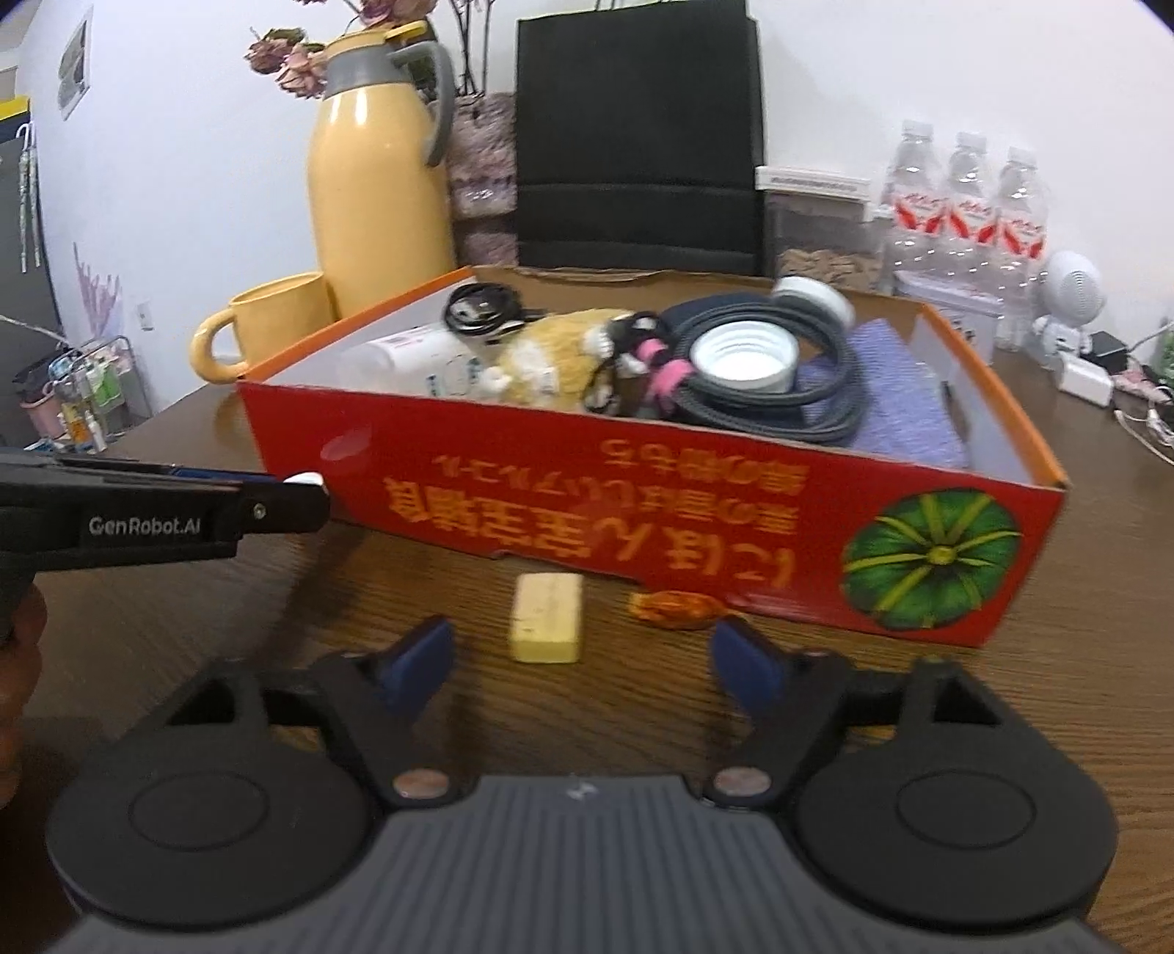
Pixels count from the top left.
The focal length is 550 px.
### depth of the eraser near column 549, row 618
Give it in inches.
6.8 inches

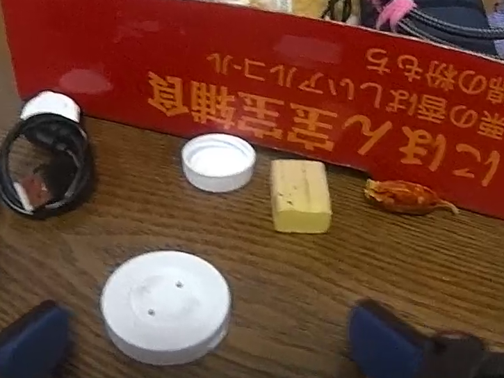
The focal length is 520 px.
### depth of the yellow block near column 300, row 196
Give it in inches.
7.7 inches

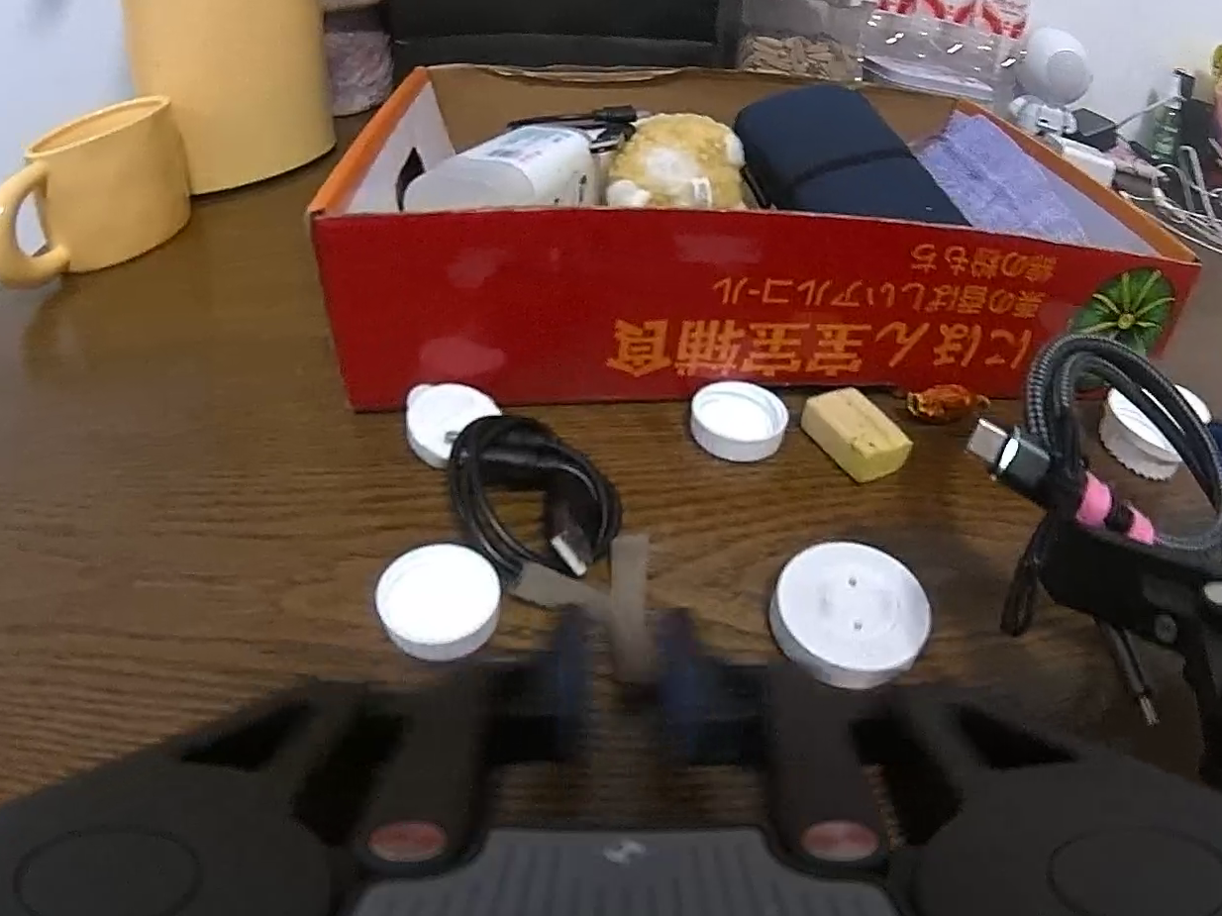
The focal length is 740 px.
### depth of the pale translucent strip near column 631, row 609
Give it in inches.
6.9 inches

